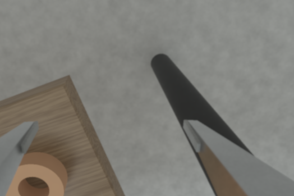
In the pointing direction, the distance still to close between the jaws and the roll of tape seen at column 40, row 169 is 9.6 cm.
In the plane normal to the approach direction, the tool must move to align with the roll of tape by 7.0 cm left and 10.6 cm down.
